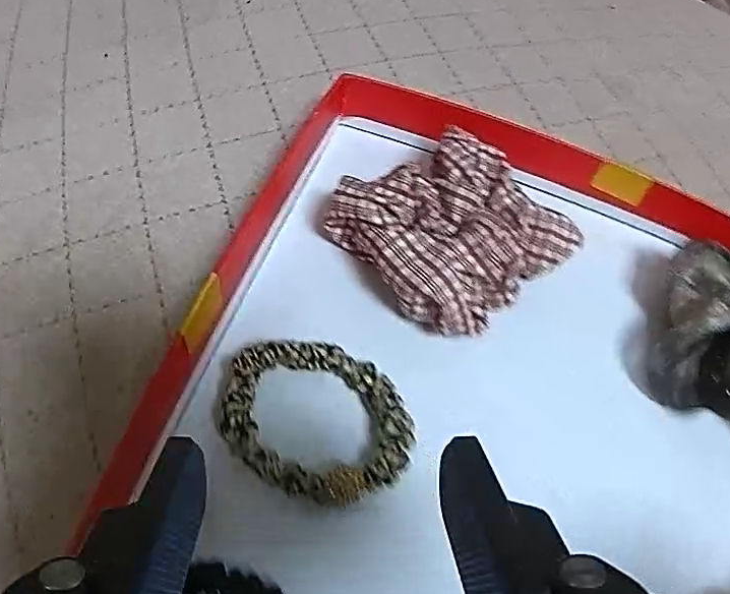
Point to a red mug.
Not in view.
The red-rimmed white tray located at x=712, y=222 is how far from the camera (centimeters)?
About 26.2 cm.
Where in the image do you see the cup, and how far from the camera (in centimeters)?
Not visible.
